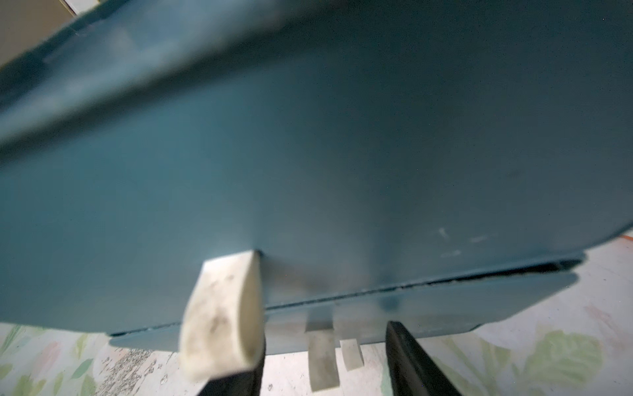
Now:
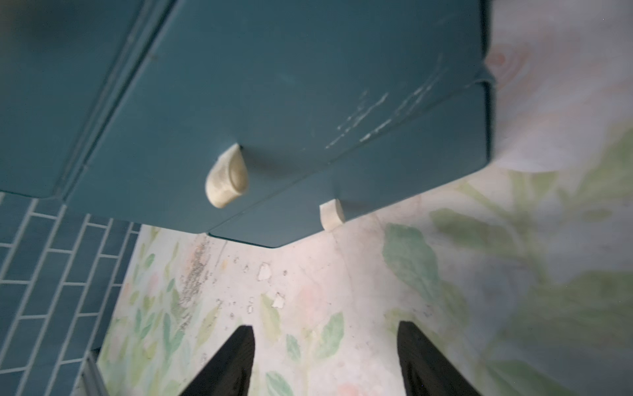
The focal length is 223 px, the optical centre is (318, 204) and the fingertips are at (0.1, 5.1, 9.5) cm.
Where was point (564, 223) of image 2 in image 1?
[518, 394]
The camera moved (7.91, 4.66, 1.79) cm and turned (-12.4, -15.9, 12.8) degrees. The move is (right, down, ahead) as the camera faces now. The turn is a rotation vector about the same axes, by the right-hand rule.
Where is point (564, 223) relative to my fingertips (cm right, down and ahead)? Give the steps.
Match in image 1: (518, 394)
Lens distortion: small
Corrected for the turn = (518, 394) rotated by (12.4, 15.9, -12.8) degrees = (667, 312)
Parallax in x = 667 - 564 = 103 px
Pixels from centre = 667 - 318 = 349 px
Depth = (focal length * move right - pixels from centre * move ahead) / parallax = (223 * 7.91 - 349 * 1.79) / 103 = (1763.93 - 624.71) / 103 = 1139.22 / 103 = 11.1 cm
Right of the camera = (x - centre x) * depth / focal length = (564 - 318) * 11.1 / 223 = 12.2 cm
Down from the camera = (y - centre y) * depth / focal length = (223 - 204) * 11.1 / 223 = 0.9 cm
From the fingertips = (right, down, depth) - fingertips = (12.2, 0.9, 11.1) - (0.1, 5.1, 9.5) = (12.1, -4.2, 1.6) cm
If I closed now, would that point be between the fingertips? no
